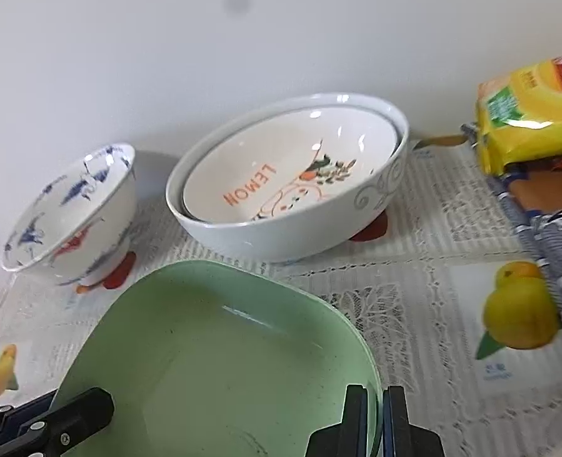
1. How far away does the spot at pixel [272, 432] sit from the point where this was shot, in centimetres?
13.8 cm.
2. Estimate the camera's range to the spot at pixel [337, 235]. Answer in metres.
0.255 m.
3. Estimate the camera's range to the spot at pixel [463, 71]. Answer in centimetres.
35.0 cm.
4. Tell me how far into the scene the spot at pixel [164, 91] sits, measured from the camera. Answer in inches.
15.5 in.
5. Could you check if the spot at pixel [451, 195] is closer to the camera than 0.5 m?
Yes.
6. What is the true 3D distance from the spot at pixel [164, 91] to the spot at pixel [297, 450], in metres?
0.379 m.
